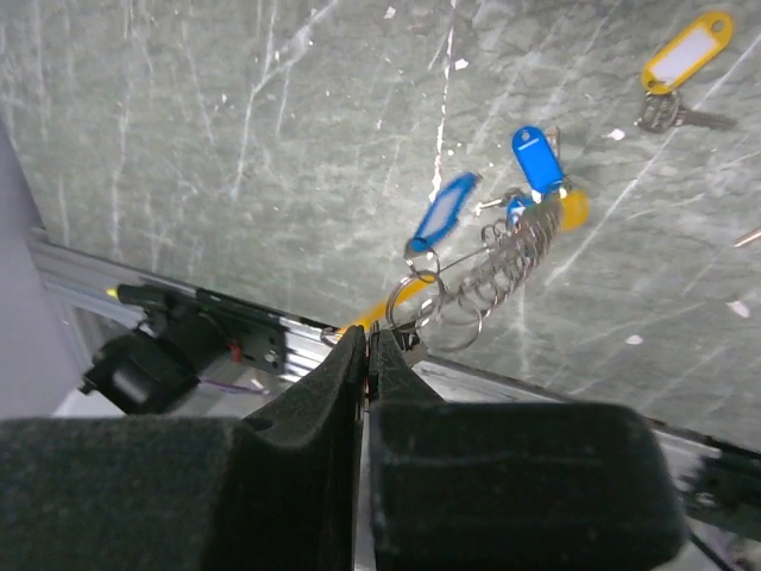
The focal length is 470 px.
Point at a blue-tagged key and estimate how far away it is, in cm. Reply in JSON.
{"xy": [535, 155], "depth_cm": 31.8}
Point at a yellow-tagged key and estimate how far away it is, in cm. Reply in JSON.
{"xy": [706, 36], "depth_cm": 25.7}
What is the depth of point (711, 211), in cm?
29.9
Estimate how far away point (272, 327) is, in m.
0.50
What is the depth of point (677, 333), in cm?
34.7
